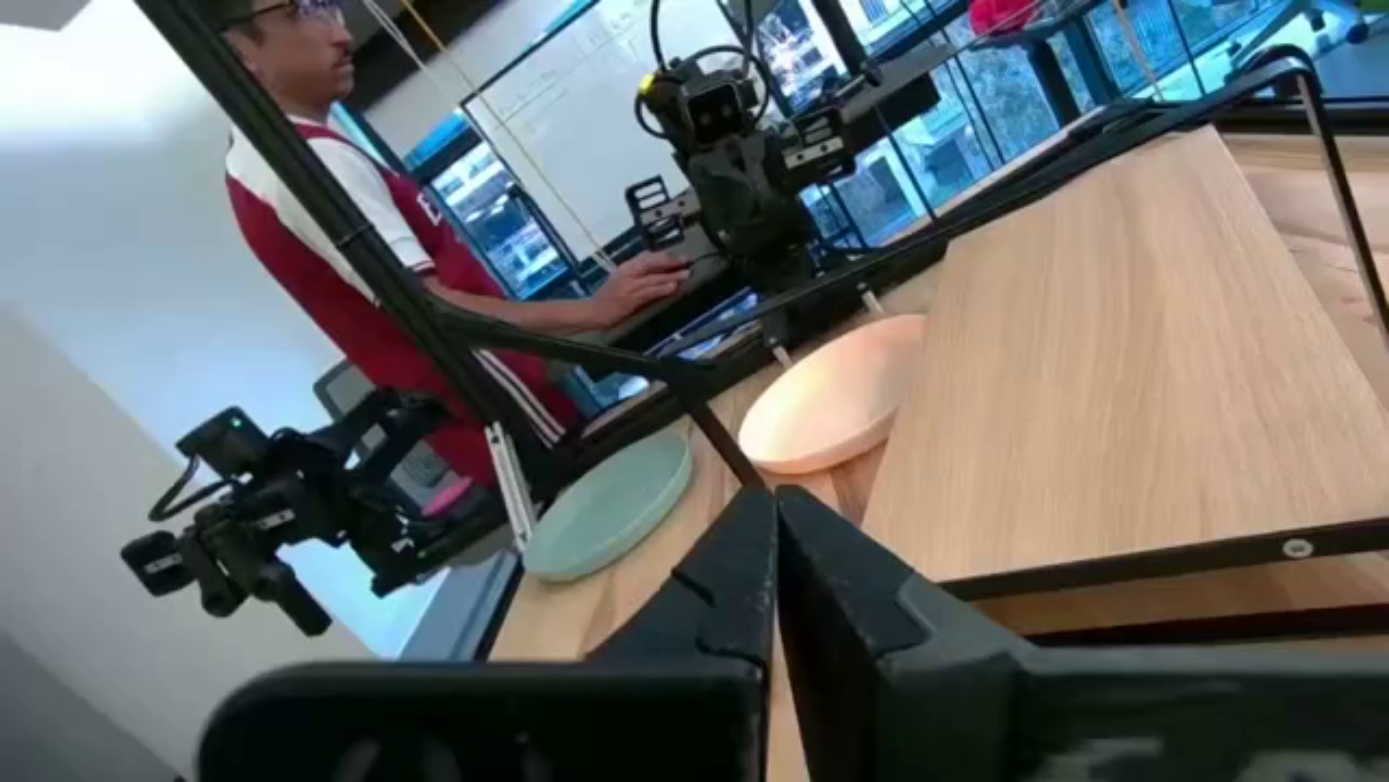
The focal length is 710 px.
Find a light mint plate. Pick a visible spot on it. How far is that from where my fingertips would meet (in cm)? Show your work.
Where the fingertips would meet: pixel (782, 512), depth: about 10.9 cm
Light mint plate: pixel (604, 513), depth: about 67.7 cm
Ahead = object depth - fingertip depth = 67.7 - 10.9 = 56.8 cm
Right of the fingertips: about -11.5 cm
Down from the fingertips: about 9.8 cm
Distance = sqrt(ahead^2 + right^2 + down^2) = sqrt(56.8^2 + (-11.5)^2 + 9.8^2) = 58.8 cm
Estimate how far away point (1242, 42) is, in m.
2.941
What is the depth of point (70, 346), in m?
2.101
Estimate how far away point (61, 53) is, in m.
2.420
